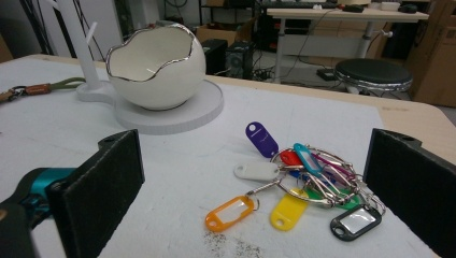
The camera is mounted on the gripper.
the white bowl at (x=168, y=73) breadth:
0.124 metres.
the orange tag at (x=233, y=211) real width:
0.019 metres.
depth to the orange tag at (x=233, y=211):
0.207 metres.
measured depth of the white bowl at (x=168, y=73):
0.279 metres.
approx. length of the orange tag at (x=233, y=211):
0.046 metres.
